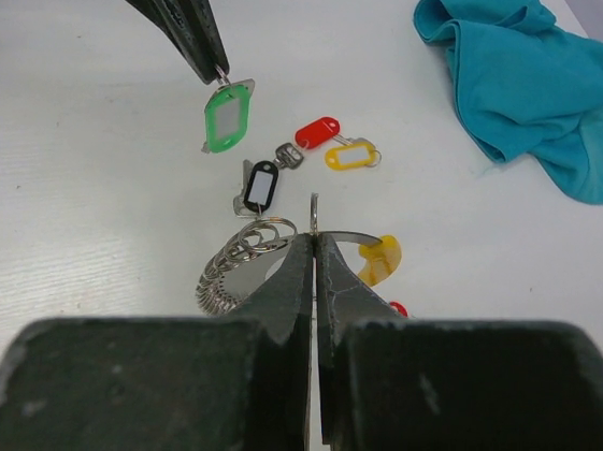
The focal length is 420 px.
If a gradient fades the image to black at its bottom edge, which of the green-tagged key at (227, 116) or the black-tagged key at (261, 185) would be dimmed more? The black-tagged key.
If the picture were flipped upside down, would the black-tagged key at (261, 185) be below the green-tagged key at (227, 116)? No.
